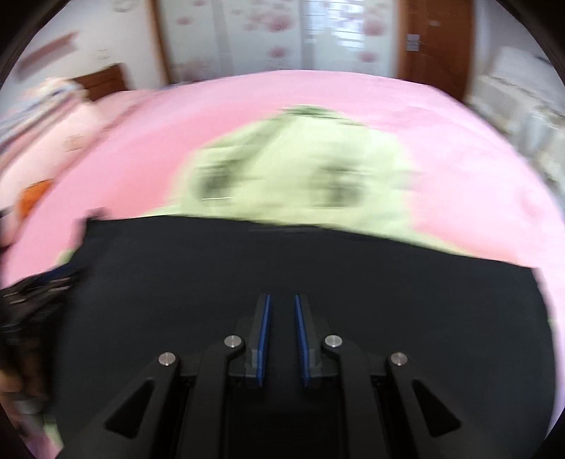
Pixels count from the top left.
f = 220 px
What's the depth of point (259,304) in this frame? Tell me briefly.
Close to 10.2 centimeters.

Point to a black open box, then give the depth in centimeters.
I can't find the black open box in this picture.

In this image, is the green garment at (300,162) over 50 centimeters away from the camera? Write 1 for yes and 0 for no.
0

